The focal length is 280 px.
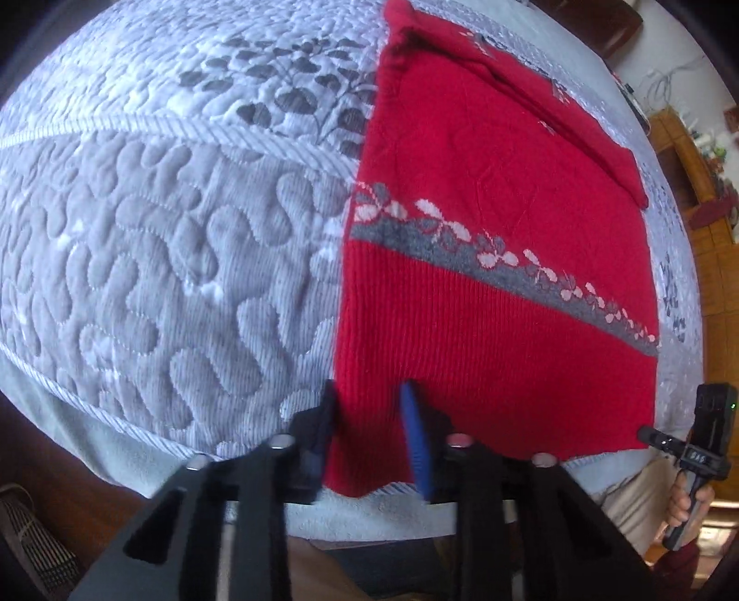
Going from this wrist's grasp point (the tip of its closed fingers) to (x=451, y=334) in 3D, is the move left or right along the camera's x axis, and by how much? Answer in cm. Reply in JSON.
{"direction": "right", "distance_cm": 3.8}

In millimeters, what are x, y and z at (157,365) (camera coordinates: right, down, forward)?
(-87, 21, 92)

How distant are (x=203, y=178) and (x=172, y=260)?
0.043m

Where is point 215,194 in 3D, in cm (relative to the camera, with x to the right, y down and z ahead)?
(-7.0, -5.5, 10.8)

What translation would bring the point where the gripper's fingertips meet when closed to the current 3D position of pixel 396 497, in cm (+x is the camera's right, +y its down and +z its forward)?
(1.6, 6.6, 0.4)

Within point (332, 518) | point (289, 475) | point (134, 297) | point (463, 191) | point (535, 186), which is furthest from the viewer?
point (535, 186)

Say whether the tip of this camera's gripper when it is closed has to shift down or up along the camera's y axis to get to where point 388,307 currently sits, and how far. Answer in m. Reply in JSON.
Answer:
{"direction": "up", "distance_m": 0.038}

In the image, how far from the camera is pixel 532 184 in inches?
7.04

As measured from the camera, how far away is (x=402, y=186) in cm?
13.3

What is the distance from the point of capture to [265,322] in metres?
0.110

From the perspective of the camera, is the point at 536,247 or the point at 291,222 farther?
the point at 536,247

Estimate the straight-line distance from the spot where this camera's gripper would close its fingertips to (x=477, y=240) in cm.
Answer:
9.6

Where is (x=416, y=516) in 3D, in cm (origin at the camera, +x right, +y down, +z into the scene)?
(2.8, 12.0, 13.8)

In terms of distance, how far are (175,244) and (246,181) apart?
4.3 centimetres

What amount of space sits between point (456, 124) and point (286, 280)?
0.543 ft

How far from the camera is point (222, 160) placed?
0.110 m

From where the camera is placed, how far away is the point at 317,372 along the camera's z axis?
4.51 inches

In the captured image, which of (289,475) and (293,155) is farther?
(293,155)

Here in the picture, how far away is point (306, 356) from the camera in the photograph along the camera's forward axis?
0.373 ft

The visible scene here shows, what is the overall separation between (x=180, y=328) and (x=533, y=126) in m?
0.343

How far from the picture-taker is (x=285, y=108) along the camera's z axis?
0.126m

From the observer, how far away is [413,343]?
119mm

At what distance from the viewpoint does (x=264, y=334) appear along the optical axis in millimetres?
109

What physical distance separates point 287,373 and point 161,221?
90mm

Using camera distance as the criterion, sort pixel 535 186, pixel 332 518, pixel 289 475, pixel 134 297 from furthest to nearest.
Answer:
pixel 535 186 → pixel 332 518 → pixel 134 297 → pixel 289 475

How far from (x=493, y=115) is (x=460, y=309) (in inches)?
7.74

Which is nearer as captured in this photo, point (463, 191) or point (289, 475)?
point (289, 475)
